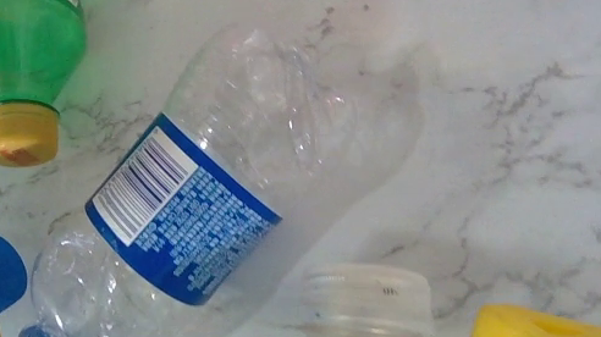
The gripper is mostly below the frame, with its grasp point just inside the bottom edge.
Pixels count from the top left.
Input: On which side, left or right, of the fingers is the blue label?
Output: left
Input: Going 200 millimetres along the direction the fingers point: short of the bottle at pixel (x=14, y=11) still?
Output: no
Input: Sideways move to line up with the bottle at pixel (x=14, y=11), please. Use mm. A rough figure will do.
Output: left: 93 millimetres
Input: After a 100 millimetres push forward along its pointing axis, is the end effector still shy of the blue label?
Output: no
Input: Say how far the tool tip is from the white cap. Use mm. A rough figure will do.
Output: about 56 millimetres
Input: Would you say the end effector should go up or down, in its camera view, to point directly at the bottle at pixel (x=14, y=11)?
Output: up
